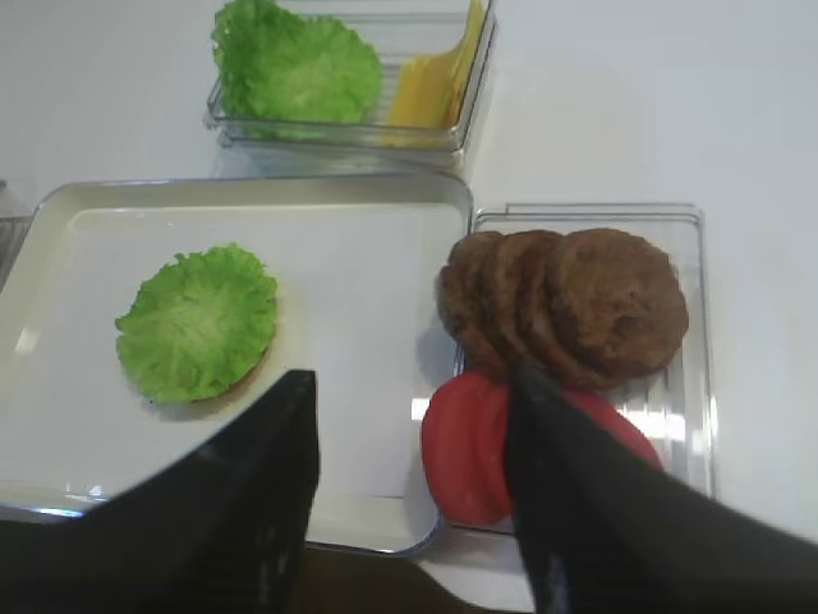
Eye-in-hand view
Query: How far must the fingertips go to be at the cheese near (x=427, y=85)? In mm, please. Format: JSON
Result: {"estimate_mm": 378}
